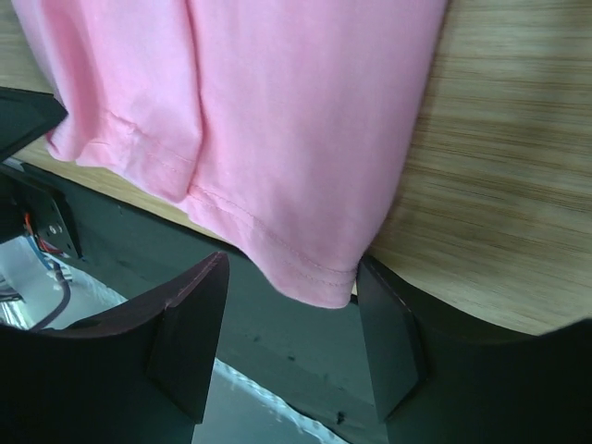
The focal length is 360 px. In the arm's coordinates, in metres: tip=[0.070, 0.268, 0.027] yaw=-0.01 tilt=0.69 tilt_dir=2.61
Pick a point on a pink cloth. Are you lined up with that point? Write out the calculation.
Pink cloth: pixel (262, 115)
Spot straight below the gripper: (298, 258)
Offset right in the image ≈ -0.024 m
Offset up in the image ≈ 0.055 m
Image right, in the arm's axes = (cos(yaw), sin(yaw)) = (cos(-0.01), sin(-0.01)) = (1.000, -0.010)
Image up, in the arm's axes = (-sin(yaw), cos(yaw)) = (0.010, 1.000)
Move = offset right · image right + offset up · image up = -0.024 · (1.000, -0.010) + 0.055 · (0.010, 1.000) = (-0.023, 0.055) m
New position = tip + move = (0.070, 0.268) + (-0.023, 0.055) = (0.047, 0.323) m
Distance to move = √((-0.023)² + 0.055²) = 0.060 m
Lined up (within 0.02 m)? 0.060 ≥ 0.02, so no
